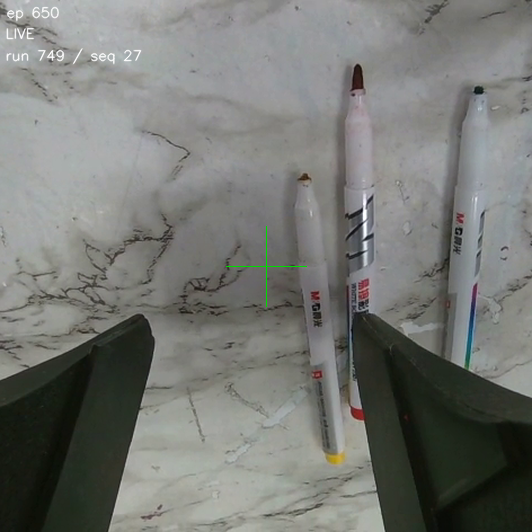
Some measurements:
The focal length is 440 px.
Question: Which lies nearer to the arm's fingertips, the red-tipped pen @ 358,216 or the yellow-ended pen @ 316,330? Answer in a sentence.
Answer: The hand is nearer to either the red-tipped pen @ 358,216 or the yellow-ended pen @ 316,330, and that one is the yellow-ended pen.

